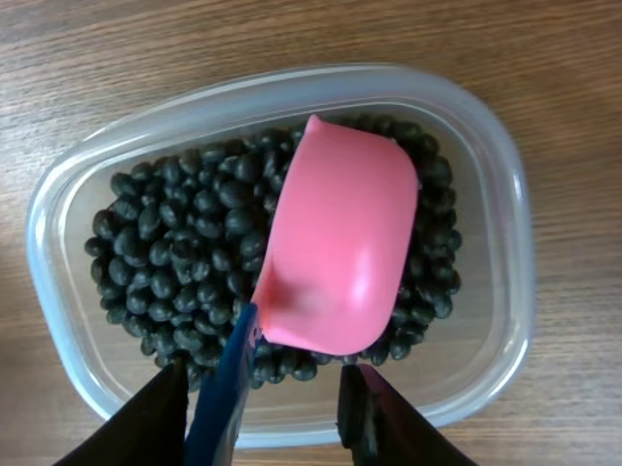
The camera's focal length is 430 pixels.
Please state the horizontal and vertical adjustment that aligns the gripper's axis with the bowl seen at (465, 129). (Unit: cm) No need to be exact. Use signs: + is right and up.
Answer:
(+6, +5)
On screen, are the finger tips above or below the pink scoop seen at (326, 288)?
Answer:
below
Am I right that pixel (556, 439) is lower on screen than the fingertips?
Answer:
yes
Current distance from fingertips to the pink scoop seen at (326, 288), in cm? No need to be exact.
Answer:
3
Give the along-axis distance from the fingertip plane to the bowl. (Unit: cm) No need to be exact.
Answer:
5
